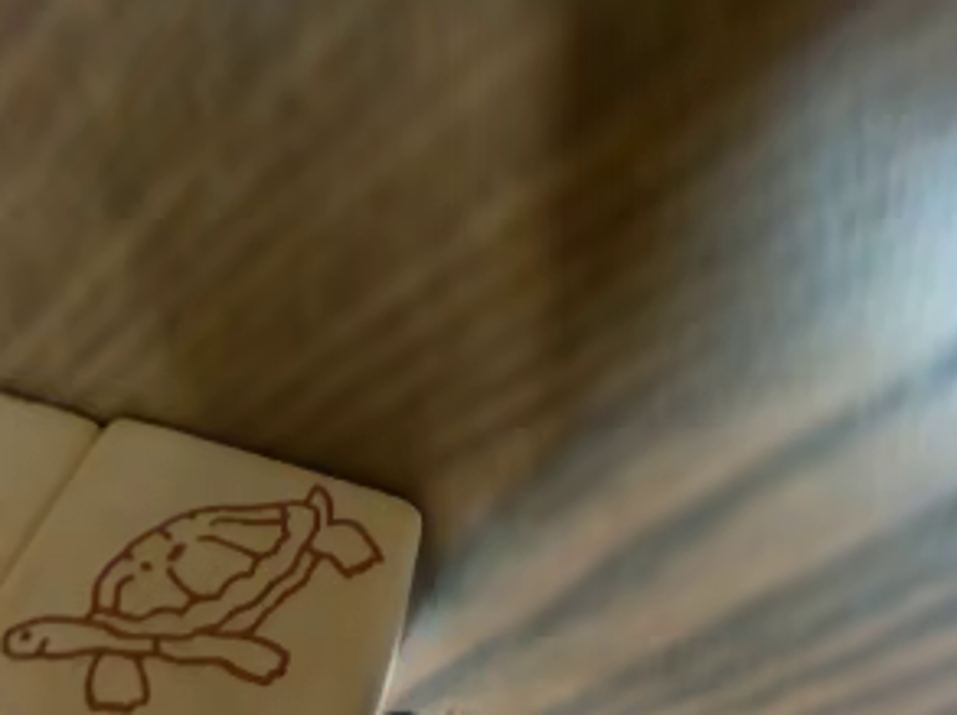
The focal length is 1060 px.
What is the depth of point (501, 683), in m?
0.11
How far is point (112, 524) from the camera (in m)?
0.09
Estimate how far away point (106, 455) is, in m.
0.10
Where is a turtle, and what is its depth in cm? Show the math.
Location: (217, 566)
Edges: (86, 695), (335, 515)
Size in pixels = √((335 - 86)² + (695 - 515)²) = 307 px
True size ≈ 2.5 cm
Distance = focal length × true size / size in pixels = 1060 × 2.5 / 307 = 8.6 cm
